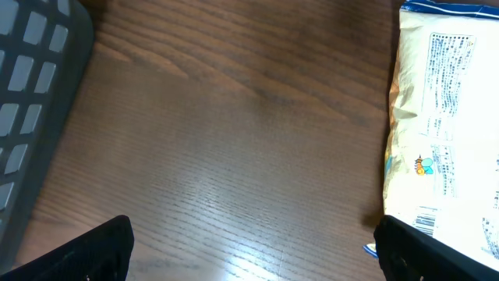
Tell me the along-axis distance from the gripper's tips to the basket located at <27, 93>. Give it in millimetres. 118mm forward.
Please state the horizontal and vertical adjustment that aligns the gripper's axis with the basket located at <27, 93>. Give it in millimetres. 172mm to the left and 20mm up should do it.
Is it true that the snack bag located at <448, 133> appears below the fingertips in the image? No.
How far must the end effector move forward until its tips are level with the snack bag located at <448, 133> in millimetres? Looks like 135mm.
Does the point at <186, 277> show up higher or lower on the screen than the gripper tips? In the picture, the point at <186, 277> appears lower than the gripper tips.
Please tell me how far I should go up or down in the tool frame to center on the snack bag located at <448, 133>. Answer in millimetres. In the gripper's own frame, the vertical correction needed to align with the snack bag located at <448, 133> is 21mm down.
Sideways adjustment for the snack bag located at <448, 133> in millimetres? Roughly 177mm to the right.
